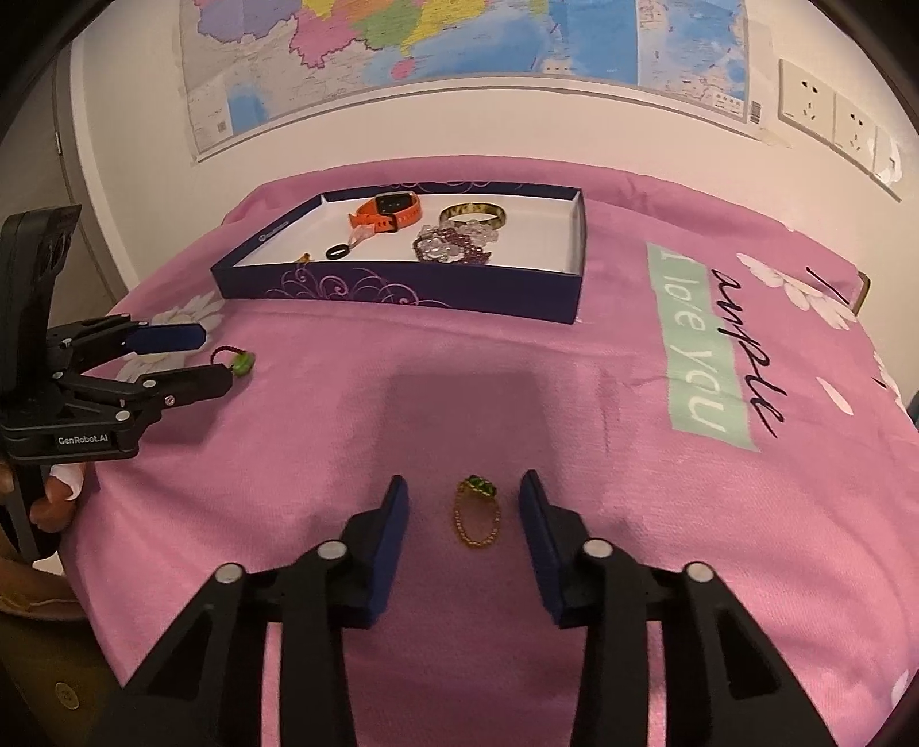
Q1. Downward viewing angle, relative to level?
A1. 44 degrees.

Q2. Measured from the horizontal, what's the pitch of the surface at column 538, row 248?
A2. 2 degrees.

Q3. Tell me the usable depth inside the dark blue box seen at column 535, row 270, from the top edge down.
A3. 2.8 cm.

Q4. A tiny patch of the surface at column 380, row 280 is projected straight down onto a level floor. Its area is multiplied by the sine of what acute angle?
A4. 2 degrees.

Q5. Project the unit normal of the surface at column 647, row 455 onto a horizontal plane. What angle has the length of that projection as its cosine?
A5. 90 degrees.

